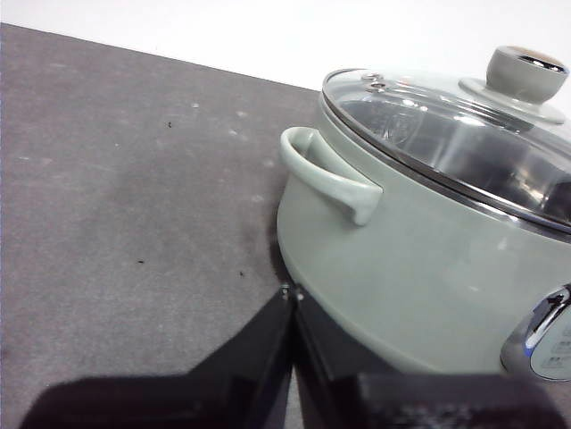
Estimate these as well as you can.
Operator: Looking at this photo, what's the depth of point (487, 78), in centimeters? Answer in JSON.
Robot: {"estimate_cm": 26.9}
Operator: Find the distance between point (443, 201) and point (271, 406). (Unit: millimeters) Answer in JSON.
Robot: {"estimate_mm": 143}
